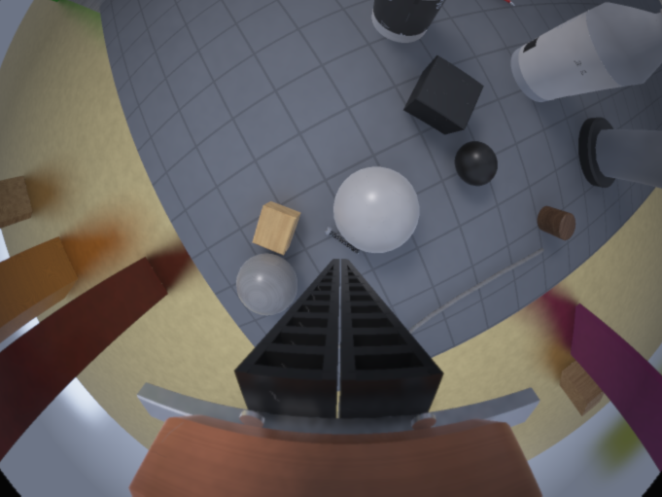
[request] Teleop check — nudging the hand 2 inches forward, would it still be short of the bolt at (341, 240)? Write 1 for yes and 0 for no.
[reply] 1
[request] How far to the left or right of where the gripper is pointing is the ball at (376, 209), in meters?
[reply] 0.023 meters to the right
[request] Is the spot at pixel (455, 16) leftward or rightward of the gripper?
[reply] right
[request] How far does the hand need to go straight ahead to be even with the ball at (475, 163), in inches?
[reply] approximately 2.5 inches
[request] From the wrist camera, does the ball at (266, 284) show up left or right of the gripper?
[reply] left
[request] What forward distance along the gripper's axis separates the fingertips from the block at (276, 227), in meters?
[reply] approximately 0.080 meters
